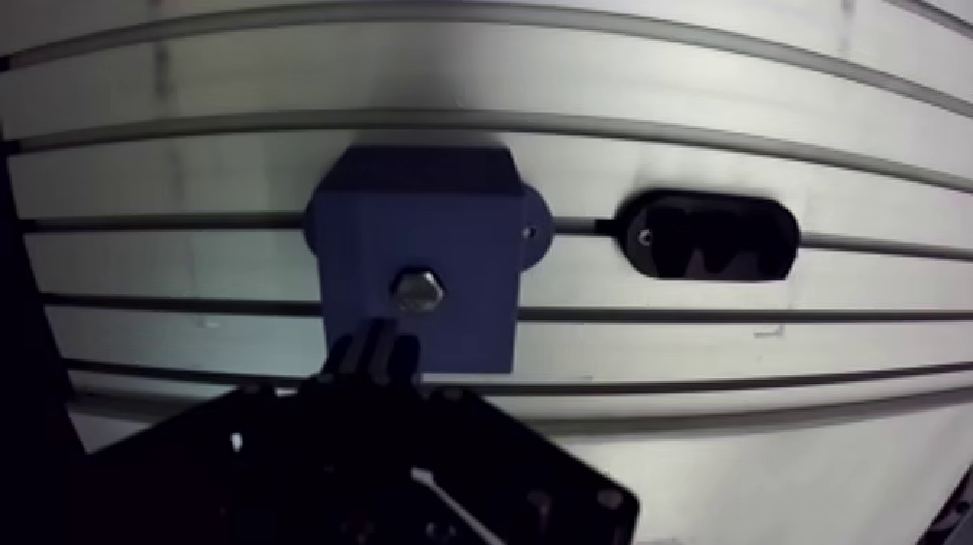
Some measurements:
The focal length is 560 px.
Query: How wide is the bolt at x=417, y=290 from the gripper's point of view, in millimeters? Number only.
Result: 19
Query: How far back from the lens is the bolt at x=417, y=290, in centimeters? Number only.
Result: 20.2
